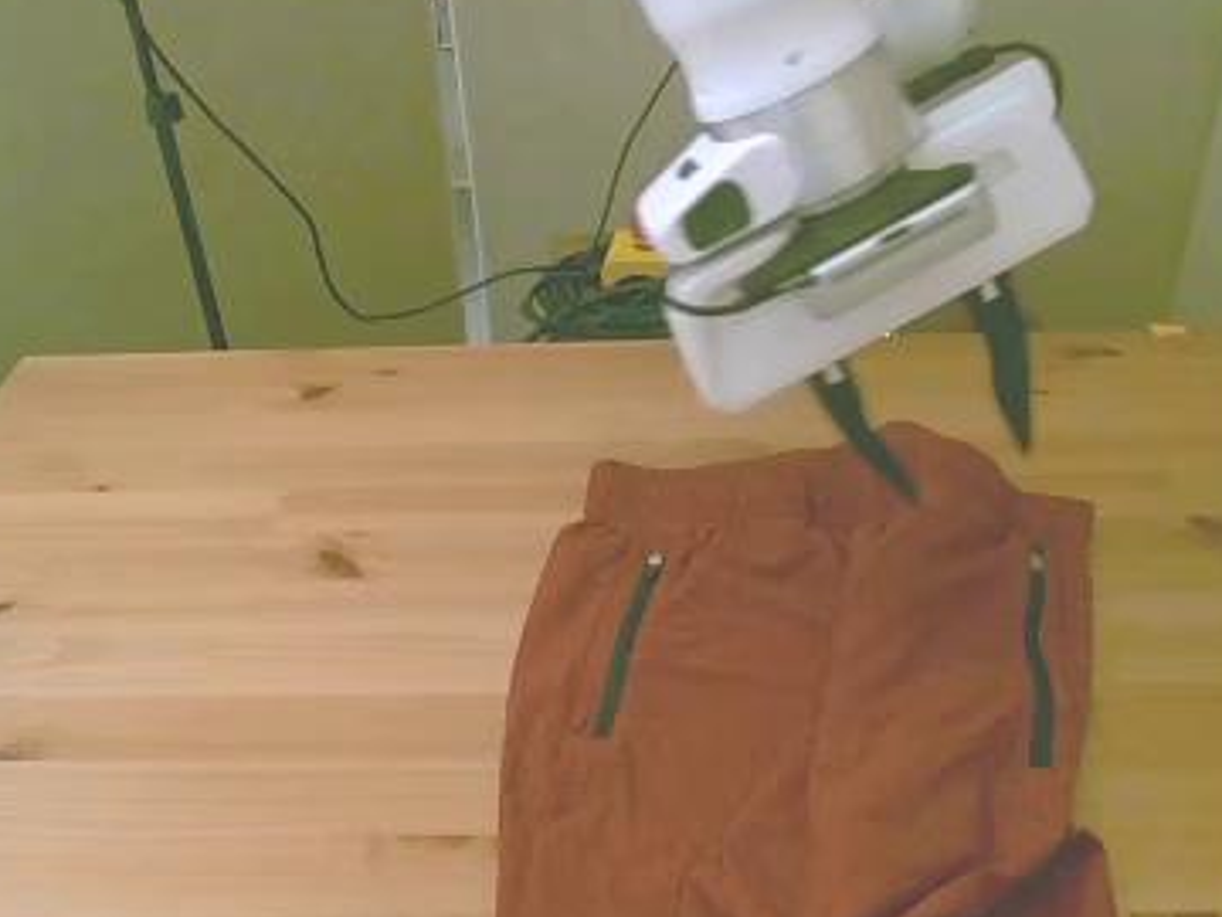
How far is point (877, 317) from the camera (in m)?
0.620
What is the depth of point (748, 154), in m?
0.575
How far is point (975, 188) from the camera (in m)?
0.606
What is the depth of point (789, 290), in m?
0.612
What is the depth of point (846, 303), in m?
0.616
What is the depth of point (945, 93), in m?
0.597
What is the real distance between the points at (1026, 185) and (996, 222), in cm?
2.1
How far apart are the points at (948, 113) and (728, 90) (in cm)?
10.9
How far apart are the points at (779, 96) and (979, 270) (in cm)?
13.4
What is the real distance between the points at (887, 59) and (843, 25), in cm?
2.7
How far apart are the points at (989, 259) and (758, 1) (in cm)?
16.8
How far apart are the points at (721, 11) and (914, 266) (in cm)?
15.2
